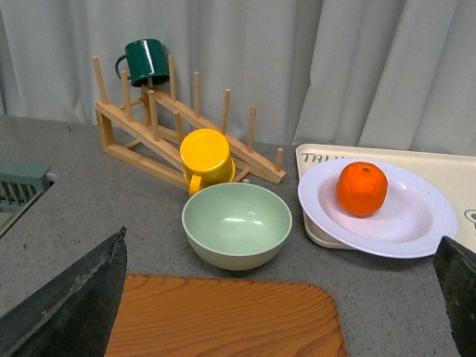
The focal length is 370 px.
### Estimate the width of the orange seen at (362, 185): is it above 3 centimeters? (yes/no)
Yes.

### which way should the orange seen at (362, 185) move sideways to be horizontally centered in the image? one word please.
Left.

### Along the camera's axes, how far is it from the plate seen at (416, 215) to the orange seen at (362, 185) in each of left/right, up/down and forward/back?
10.0 centimeters left; 4.7 centimeters up; 4.8 centimeters back.

